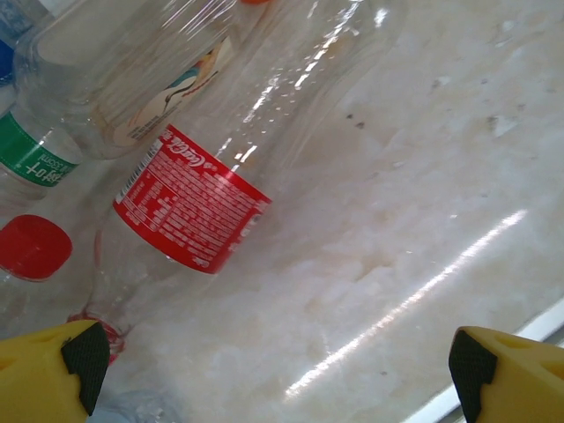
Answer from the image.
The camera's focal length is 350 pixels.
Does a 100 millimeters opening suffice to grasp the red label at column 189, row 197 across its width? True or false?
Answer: true
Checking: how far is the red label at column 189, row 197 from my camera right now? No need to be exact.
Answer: 14 centimeters
